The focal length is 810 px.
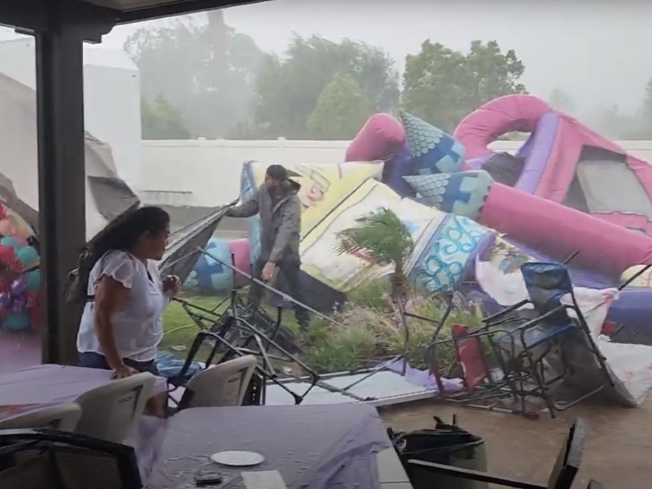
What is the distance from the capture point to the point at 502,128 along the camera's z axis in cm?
413

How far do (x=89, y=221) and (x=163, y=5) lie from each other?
43.7 inches

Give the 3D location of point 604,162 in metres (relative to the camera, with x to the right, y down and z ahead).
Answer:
(1.37, -0.41, 4.04)

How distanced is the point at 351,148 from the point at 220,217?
2.63 ft

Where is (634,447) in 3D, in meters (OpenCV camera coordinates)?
(1.41, 0.93, 3.74)

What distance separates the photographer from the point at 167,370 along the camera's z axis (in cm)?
397

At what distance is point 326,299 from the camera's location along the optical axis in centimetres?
434

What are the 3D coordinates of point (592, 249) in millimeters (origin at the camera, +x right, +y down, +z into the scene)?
(1323, 25, 4071)

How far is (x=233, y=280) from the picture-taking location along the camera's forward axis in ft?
14.4

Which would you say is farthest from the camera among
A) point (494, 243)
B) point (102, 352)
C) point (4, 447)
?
point (494, 243)

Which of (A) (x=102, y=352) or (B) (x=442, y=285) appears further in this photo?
(B) (x=442, y=285)

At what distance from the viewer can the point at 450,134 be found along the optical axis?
13.8ft

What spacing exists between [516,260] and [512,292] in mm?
164

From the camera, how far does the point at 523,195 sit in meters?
4.16

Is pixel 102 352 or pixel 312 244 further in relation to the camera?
pixel 312 244

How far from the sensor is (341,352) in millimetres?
4304

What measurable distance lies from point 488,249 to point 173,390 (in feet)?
6.13

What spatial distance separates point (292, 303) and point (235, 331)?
34 cm

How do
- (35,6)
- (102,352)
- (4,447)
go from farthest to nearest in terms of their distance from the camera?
(35,6), (102,352), (4,447)

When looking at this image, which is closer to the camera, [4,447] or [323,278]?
[4,447]

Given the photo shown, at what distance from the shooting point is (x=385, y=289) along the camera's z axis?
4.27 metres

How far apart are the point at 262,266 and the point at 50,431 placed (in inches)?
104

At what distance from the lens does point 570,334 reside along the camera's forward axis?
4.09m
